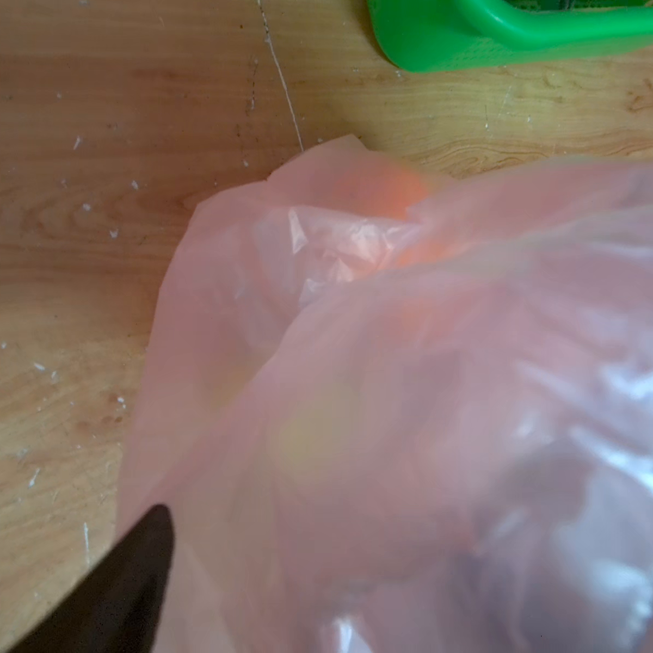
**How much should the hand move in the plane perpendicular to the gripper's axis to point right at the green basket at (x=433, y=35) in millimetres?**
Move the gripper 78 mm right and 130 mm up.

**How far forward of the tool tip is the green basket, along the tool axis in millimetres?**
The green basket is 200 mm ahead.

